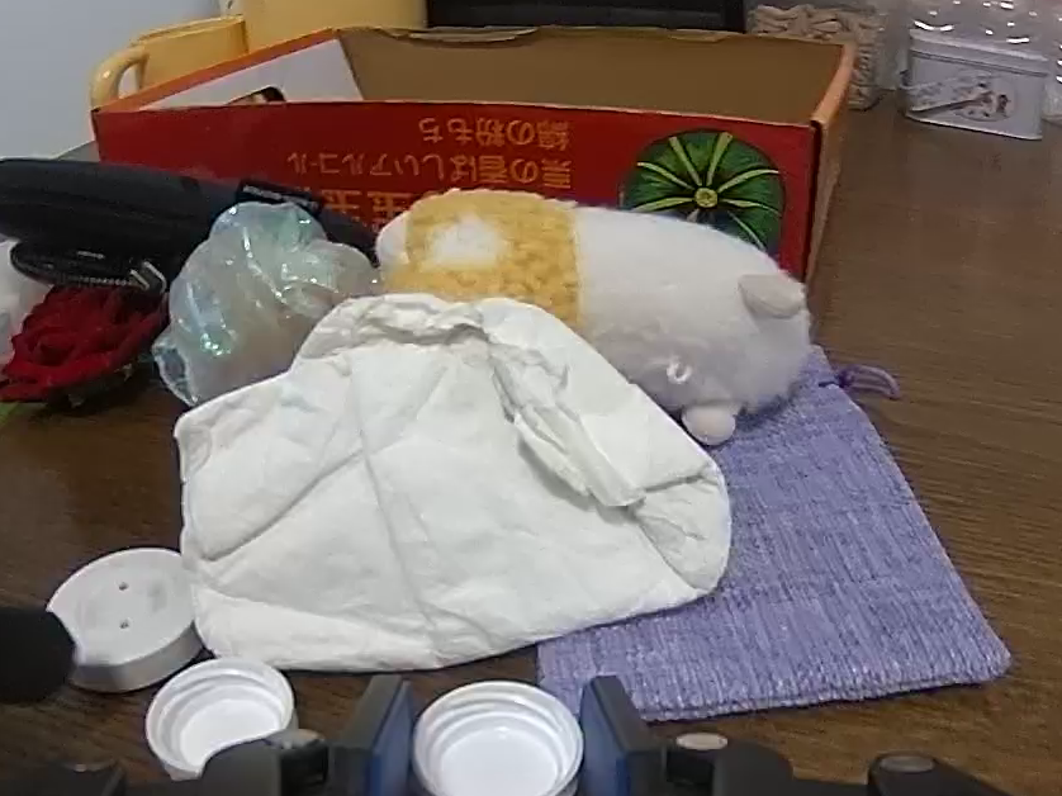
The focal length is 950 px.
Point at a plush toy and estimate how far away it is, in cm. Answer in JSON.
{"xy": [687, 309], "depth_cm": 23.5}
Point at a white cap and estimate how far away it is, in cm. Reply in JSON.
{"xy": [124, 606], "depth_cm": 20.4}
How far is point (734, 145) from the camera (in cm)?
29.8
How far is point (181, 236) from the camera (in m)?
0.285
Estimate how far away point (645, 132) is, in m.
0.308
